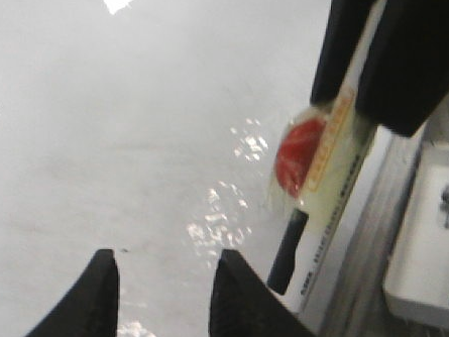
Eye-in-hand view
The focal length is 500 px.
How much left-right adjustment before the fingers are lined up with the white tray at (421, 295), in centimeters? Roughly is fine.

22 cm to the right

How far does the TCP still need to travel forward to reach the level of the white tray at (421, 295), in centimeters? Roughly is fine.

approx. 25 cm

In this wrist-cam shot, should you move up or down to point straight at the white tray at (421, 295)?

down

